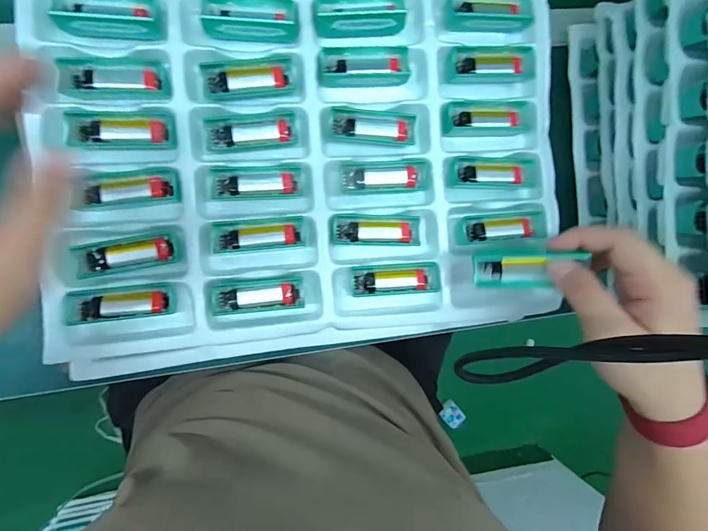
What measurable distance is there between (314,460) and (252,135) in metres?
0.27

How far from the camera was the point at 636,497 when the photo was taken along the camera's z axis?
0.30 metres

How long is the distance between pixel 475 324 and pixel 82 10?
45.6 centimetres

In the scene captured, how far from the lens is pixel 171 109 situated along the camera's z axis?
32.5 cm

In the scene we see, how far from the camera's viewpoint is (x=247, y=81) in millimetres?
339

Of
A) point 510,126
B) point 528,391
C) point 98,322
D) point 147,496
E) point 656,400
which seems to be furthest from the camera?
point 528,391

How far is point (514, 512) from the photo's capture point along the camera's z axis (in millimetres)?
1247

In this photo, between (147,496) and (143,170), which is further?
(143,170)

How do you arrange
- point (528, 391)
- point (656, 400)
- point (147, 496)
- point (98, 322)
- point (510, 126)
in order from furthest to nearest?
1. point (528, 391)
2. point (510, 126)
3. point (98, 322)
4. point (656, 400)
5. point (147, 496)

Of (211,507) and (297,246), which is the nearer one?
(211,507)

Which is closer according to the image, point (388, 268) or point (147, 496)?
point (147, 496)

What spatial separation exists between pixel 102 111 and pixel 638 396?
453mm

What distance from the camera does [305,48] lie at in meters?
0.34

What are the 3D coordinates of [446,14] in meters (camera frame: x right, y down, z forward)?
(0.087, -0.235, 0.360)

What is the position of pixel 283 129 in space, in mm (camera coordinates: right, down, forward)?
(-64, -122, 346)

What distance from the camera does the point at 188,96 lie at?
0.33 m

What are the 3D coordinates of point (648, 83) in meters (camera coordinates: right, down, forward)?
(0.256, -0.158, 0.333)

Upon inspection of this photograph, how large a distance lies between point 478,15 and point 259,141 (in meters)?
0.23

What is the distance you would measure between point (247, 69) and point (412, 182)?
0.18 meters

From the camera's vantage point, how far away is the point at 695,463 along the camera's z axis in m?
0.26

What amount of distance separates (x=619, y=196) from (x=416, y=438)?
0.963 ft

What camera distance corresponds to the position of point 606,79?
1.247 feet

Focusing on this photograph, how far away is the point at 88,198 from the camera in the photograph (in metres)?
0.32
